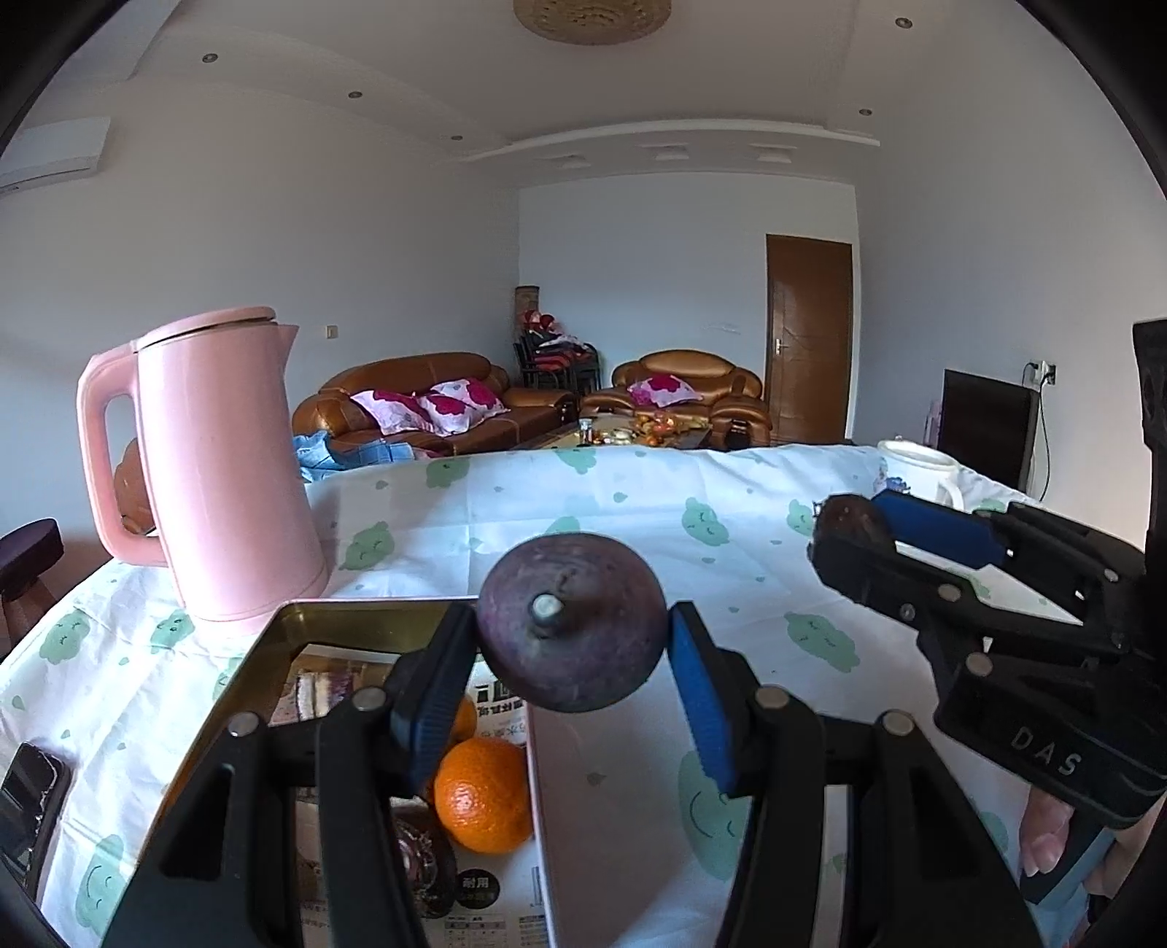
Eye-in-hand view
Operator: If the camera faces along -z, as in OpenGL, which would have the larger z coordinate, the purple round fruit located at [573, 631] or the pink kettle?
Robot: the purple round fruit
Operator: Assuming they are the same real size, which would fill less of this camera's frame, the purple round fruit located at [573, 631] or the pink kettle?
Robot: the pink kettle
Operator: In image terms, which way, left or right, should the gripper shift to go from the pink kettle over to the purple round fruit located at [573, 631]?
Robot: right
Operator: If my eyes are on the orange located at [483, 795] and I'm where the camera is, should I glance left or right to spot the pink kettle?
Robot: left
